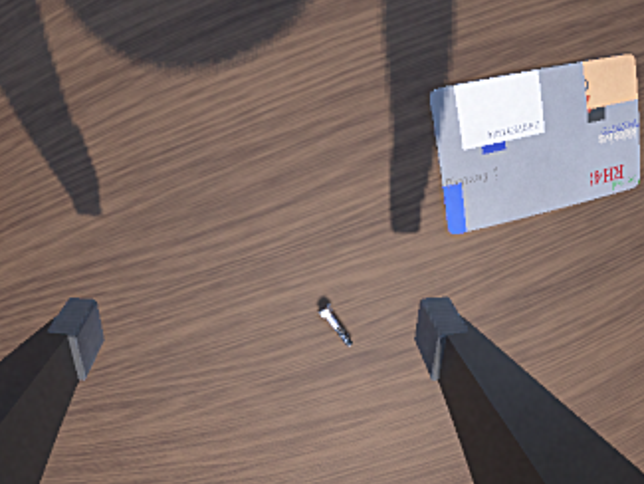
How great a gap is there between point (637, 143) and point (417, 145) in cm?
9.3

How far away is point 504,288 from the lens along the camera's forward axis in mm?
192

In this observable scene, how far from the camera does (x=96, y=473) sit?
234 millimetres

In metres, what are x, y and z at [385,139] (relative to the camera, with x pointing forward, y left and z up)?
(0.165, -0.022, 0.034)

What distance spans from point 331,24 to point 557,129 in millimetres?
90

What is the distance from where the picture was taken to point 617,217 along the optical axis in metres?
0.18

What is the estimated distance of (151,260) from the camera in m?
0.18

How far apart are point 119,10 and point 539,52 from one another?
0.14m

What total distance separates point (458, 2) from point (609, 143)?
0.265ft

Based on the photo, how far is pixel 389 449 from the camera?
227 mm

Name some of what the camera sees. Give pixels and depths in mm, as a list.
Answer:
- card (536, 139): 166 mm
- bolt (333, 322): 190 mm

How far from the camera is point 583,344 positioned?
0.21 meters

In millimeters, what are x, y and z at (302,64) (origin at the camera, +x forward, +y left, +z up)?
(153, 6, 57)

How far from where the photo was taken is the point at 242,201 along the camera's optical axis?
0.17 meters

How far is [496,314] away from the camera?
7.75 inches
